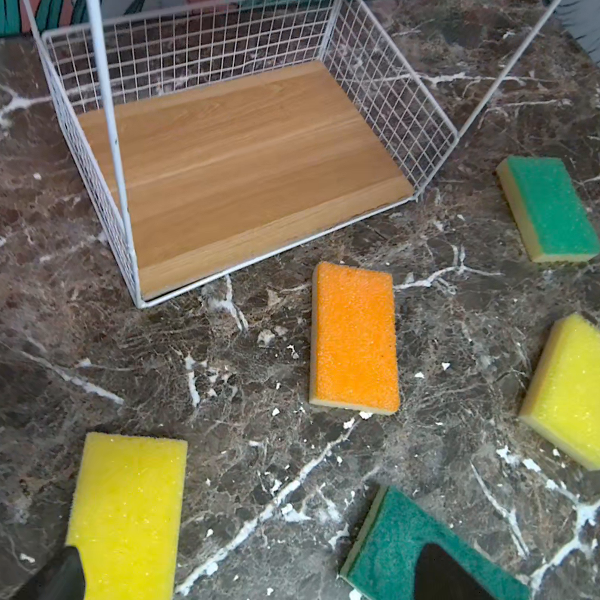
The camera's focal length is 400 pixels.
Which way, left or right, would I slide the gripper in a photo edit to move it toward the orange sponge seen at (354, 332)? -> Right
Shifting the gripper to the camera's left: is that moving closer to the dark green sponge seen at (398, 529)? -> No
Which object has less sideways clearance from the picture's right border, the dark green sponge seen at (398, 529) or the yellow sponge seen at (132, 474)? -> The dark green sponge
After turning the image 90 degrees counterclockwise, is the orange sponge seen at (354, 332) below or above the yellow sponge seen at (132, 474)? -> Above
